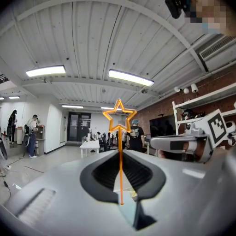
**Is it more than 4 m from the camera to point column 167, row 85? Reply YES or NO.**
NO

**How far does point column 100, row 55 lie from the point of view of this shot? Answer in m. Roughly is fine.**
1.21 m

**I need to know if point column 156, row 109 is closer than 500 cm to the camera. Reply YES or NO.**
YES

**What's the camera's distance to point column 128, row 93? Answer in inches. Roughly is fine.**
115 in

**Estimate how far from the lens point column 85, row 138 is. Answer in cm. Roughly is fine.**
283 cm

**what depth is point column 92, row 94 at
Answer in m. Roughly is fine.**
2.99 m

